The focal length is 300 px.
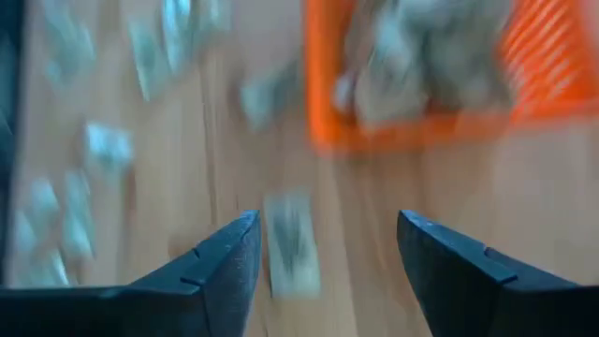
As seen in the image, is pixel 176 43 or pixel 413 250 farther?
pixel 176 43

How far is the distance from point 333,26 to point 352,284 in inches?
6.05

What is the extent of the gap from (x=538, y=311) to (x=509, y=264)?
0.017m

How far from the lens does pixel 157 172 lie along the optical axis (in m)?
0.244

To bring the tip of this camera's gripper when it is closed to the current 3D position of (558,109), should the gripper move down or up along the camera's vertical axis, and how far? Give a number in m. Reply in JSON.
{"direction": "up", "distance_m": 0.045}

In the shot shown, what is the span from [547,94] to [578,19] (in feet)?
0.102

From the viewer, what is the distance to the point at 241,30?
242 mm

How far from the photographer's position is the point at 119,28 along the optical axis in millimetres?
290

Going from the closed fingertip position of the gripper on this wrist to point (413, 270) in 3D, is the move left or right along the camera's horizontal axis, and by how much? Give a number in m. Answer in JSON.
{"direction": "right", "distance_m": 0.023}

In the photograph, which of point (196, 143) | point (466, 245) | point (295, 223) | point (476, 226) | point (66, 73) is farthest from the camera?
point (66, 73)

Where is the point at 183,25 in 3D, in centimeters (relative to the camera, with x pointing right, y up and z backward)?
(-10.0, 12.0, -25.0)

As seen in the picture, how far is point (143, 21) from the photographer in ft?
0.920

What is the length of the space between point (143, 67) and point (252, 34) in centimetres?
10.6

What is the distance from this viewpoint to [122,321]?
0.037 m

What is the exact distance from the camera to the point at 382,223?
0.182 meters

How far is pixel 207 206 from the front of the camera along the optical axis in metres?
0.223

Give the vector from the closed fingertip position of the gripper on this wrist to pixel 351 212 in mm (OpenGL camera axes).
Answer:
(19, -8, -80)

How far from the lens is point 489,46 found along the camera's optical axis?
159 mm

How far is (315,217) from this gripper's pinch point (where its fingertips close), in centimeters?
8.7

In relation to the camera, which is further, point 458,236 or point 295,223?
point 295,223

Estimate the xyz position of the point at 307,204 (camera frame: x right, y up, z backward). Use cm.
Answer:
(0.2, -2.2, -19.9)

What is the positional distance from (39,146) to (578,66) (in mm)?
413

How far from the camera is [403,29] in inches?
6.24

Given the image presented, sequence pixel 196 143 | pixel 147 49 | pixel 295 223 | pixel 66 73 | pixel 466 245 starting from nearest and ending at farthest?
1. pixel 466 245
2. pixel 295 223
3. pixel 196 143
4. pixel 147 49
5. pixel 66 73

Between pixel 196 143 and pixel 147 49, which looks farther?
pixel 147 49

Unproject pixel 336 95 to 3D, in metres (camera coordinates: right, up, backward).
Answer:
(0.018, 0.042, -0.168)

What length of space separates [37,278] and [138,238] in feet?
0.386
